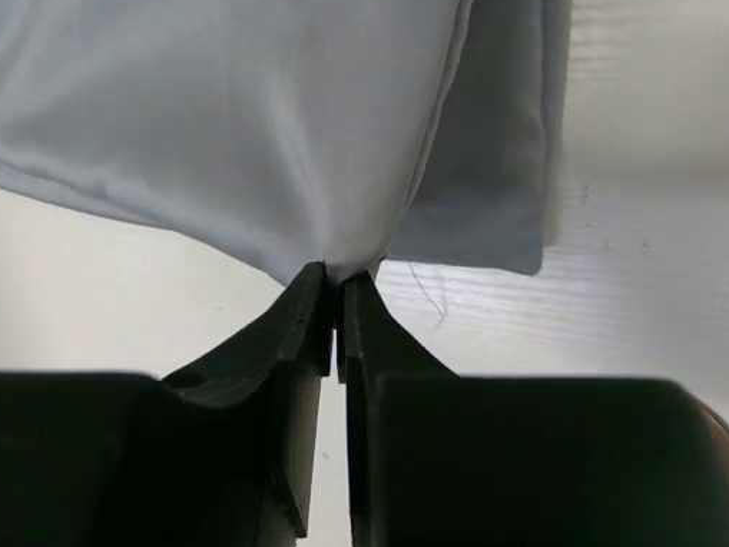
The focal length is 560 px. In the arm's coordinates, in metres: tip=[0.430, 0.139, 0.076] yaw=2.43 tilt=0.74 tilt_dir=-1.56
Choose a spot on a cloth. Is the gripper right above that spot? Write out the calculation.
Cloth: pixel (209, 52)
Spot straight below the gripper: (425, 215)
Error right in the picture: about -0.094 m
Error up in the picture: about 0.051 m
Picture right, in the arm's axes = (cos(yaw), sin(yaw)) = (cos(2.43), sin(2.43)) = (-0.757, 0.653)
Picture up, in the arm's axes = (-sin(yaw), cos(yaw)) = (-0.653, -0.757)
Move = error right * picture right + error up * picture up = -0.094 * (-0.757, 0.653) + 0.051 * (-0.653, -0.757) = (0.038, -0.100) m
Target = tip + move = (0.430, 0.139) + (0.038, -0.100) = (0.468, 0.039) m
Distance to move = sqrt(0.038^2 + (-0.100)^2) = 0.107 m
Lined up (within 0.02 m)? 0.107 >= 0.02, so no
